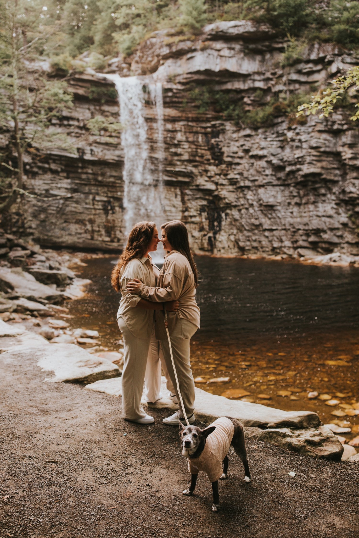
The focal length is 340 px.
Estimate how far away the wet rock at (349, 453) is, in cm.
434.0
